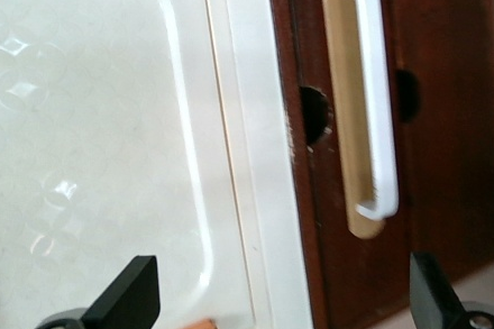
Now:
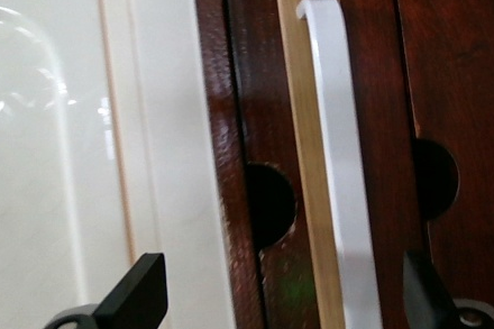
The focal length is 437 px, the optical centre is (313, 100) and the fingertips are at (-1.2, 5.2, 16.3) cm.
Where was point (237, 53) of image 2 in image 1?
[294, 9]
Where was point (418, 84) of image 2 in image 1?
[401, 34]
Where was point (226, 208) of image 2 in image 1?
[289, 118]
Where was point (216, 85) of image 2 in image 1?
[281, 32]
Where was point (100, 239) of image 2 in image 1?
[206, 141]
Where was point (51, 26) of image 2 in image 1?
out of view
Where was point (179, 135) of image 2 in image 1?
[257, 67]
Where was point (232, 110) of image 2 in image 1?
[292, 49]
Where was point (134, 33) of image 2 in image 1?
out of view
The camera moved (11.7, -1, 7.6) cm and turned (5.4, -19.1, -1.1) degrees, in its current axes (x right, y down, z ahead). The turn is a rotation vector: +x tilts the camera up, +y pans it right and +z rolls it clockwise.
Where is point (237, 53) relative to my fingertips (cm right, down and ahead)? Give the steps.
Same point in image 1: (294, 9)
Lens distortion: small
Without the rotation = (294, 9) rotated by (-5.4, 19.1, 1.1) degrees = (444, 50)
Parallax in x = 444 - 237 = 207 px
Pixels from centre = 444 - 313 = 131 px
Depth = (focal length · move right - pixels from centre · move ahead) / parallax = (437 · 11.7 - 131 · 7.6) / 207 = (5112.9 - 995.6) / 207 = 4117.3 / 207 = 19.9 cm
Right of the camera = (x - centre x) · depth / focal length = (237 - 313) · 19.9 / 437 = -3.5 cm
Down from the camera = (y - centre y) · depth / focal length = (53 - 100) · 19.9 / 437 = -2.1 cm
Offset = (right, down, depth) - fingertips = (-3.5, -2.1, 19.9) - (-1.2, 5.2, 16.3) = (-2.3, -7.3, 3.6) cm
Is that point where the fingertips would close? no
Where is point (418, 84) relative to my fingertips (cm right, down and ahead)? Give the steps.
Same point in image 1: (401, 34)
Lens distortion: small
Without the rotation = (401, 34) rotated by (-5.4, 19.1, 1.1) degrees = (569, 73)
Parallax in x = 569 - 418 = 151 px
Pixels from centre = 569 - 313 = 256 px
Depth = (focal length · move right - pixels from centre · move ahead) / parallax = (437 · 11.7 - 256 · 7.6) / 151 = (5112.9 - 1945.6) / 151 = 3167.3 / 151 = 21.0 cm
Right of the camera = (x - centre x) · depth / focal length = (418 - 313) · 21.0 / 437 = 5.0 cm
Down from the camera = (y - centre y) · depth / focal length = (84 - 100) · 21.0 / 437 = -0.8 cm
Offset = (right, down, depth) - fingertips = (5.0, -0.8, 21.0) - (-1.2, 5.2, 16.3) = (6.2, -6.0, 4.7) cm
Is that point where the fingertips would close? no
